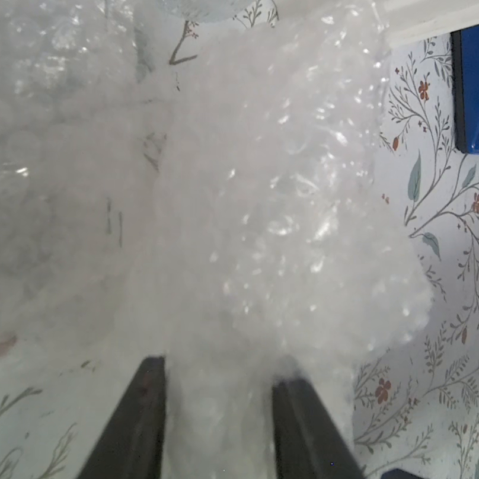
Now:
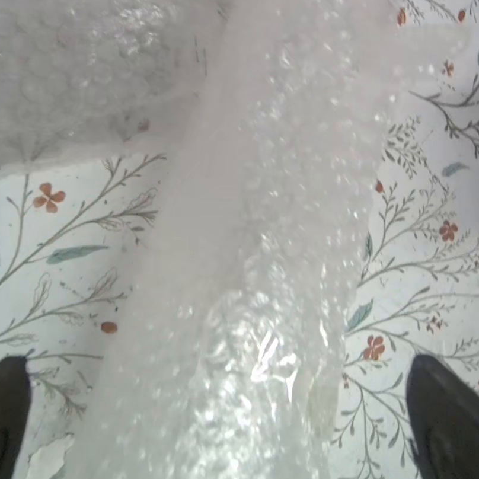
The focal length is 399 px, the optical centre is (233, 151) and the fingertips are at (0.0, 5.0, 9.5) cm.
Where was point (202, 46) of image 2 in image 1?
[118, 209]
